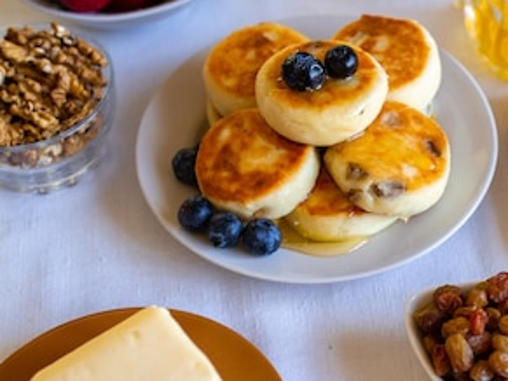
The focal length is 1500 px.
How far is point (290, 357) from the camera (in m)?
0.72
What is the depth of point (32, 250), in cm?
75.9
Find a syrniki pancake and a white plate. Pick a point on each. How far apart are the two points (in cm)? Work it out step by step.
Syrniki pancake: pixel (322, 103), depth ~ 71.8 cm
White plate: pixel (377, 250), depth ~ 73.9 cm
Difference in the image plane ~ 7.5 cm
Depth difference = 73.9 - 71.8 = 2.1 cm
Straight-line distance = sqrt(difference in the image plane**2 + depth difference**2) = sqrt(7.5**2 + 2.1**2) = 7.8 cm
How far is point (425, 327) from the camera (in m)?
0.70
